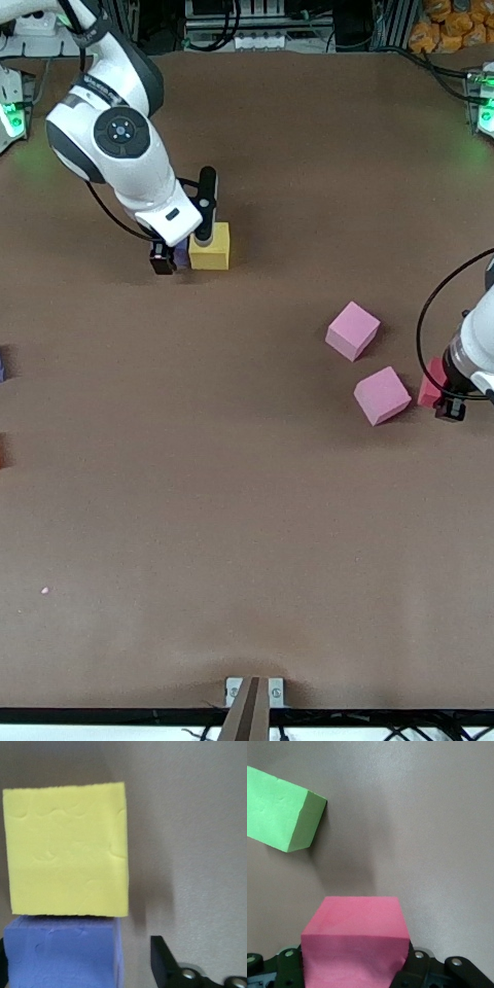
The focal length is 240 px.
Operator: How far sideways must you move the gripper to be aligned with the purple block at (62, 957), in inches?
Robot: 0.3in left
Operator: Need depth of the purple block at (62, 957) from the camera. Measure in inches.
Robot: approx. 4.6in
